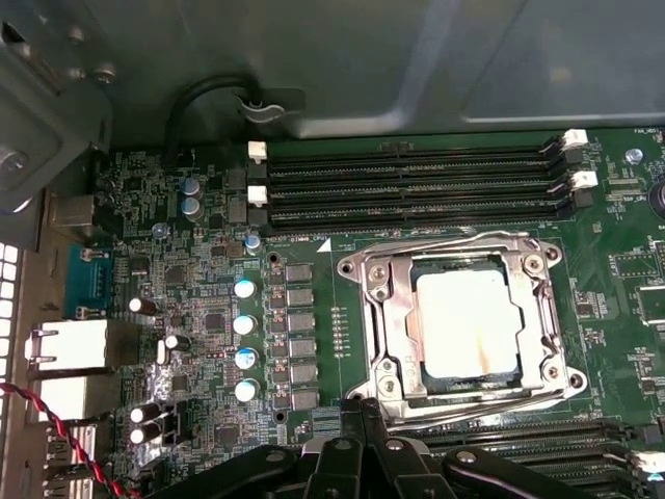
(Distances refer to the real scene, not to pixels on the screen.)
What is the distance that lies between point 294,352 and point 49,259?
10.0 cm

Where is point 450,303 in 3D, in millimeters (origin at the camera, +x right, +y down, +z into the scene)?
(50, 20, 172)

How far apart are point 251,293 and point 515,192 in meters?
0.128

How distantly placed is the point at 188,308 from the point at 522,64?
16.6 cm

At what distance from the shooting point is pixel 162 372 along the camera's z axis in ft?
0.555

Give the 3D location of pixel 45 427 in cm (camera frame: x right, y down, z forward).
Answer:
(-10.2, 6.2, 14.5)

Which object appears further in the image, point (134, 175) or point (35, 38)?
point (134, 175)

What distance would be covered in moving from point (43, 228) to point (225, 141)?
8.4 cm

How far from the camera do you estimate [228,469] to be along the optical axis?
0.092 m

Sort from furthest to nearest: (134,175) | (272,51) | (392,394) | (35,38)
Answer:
(134,175), (392,394), (272,51), (35,38)

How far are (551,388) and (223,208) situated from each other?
160 mm

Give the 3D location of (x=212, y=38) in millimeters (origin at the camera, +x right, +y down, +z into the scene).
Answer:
(-39, -72, 136)

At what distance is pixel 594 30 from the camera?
142 millimetres

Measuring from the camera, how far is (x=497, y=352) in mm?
169

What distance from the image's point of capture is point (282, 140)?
0.648ft

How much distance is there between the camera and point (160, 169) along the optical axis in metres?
0.190

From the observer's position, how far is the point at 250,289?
0.171 meters

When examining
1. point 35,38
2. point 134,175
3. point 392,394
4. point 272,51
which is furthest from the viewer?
point 134,175

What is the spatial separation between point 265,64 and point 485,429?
0.548 feet

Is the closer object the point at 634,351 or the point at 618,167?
the point at 634,351

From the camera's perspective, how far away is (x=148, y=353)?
0.560 ft

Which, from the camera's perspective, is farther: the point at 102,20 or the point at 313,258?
the point at 313,258

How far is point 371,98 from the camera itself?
176mm
